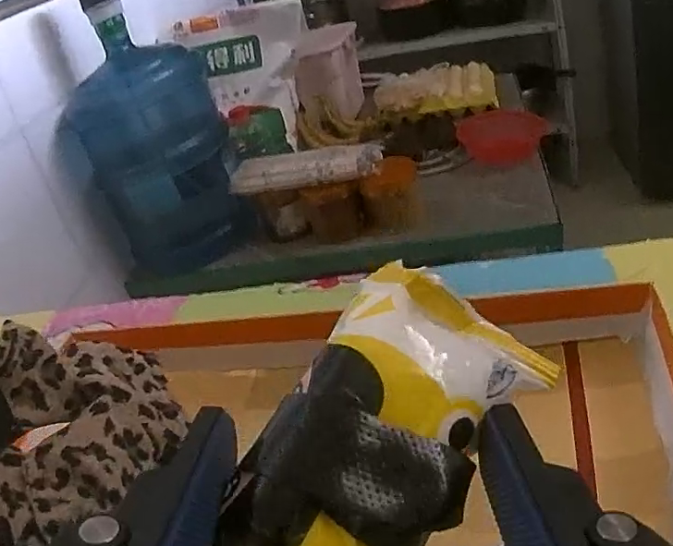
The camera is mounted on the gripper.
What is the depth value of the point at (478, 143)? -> Approximately 1.029 m.
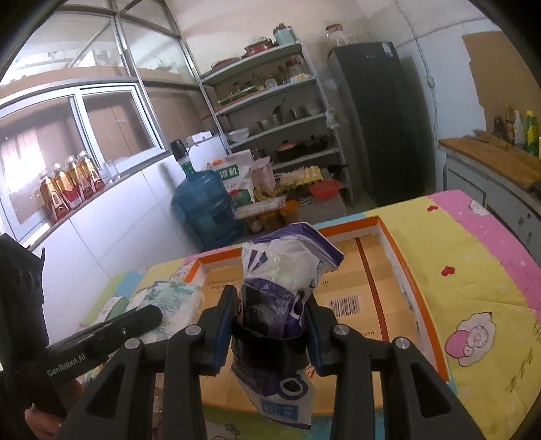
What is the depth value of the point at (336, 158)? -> Approximately 1.840 m.
